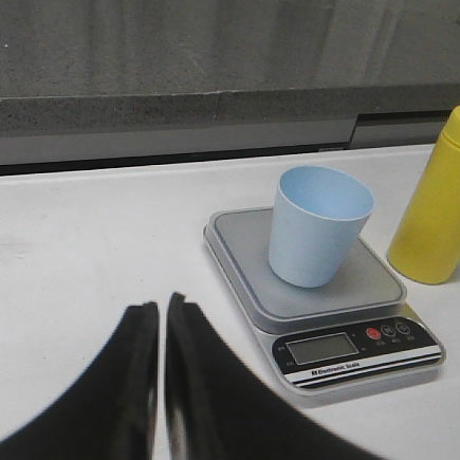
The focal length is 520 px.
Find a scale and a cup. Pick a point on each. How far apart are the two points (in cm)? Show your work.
Scale: at (349, 331), depth ≈ 42.5 cm
Cup: at (324, 206), depth ≈ 44.7 cm
Gap in the image plane ≈ 10.3 cm
Depth gap = 44.7 - 42.5 = 2.2 cm
Straight-line distance = √(gap in the image plane² + depth gap²) = √(10.3² + 2.2²) = 10.5 cm
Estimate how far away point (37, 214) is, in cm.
55.0
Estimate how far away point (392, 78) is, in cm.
69.6
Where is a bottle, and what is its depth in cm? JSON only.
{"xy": [455, 194], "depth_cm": 46.0}
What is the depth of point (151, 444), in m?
0.101
